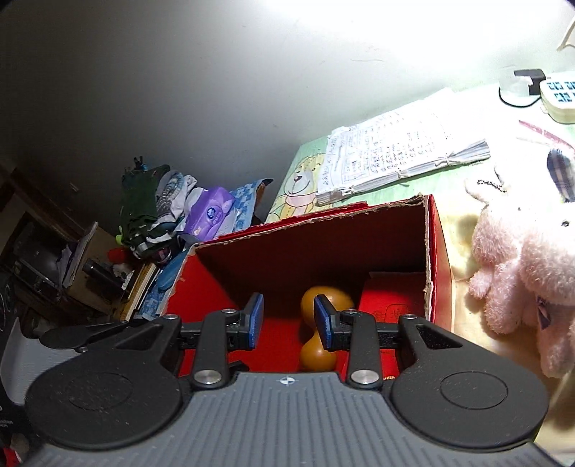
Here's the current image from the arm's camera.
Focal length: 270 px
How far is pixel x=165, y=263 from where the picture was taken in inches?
29.7
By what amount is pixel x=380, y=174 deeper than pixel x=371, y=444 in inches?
14.2
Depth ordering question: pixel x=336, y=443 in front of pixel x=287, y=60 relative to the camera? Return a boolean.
true
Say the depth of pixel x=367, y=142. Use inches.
18.6
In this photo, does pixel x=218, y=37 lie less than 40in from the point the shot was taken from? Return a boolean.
true
